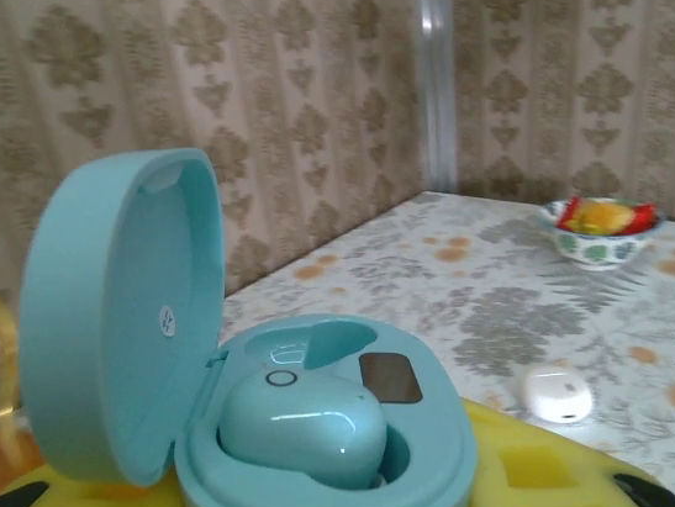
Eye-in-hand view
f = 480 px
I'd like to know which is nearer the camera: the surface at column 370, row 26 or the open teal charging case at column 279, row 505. That's the open teal charging case at column 279, row 505.
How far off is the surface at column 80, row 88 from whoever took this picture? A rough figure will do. About 43 cm from the camera.
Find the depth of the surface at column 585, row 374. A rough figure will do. The camera is 39 cm from the surface at column 585, row 374.
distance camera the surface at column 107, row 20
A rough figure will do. 44 cm from the camera.
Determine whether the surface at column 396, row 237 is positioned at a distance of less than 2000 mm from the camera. yes
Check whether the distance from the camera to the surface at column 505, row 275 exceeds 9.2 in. yes
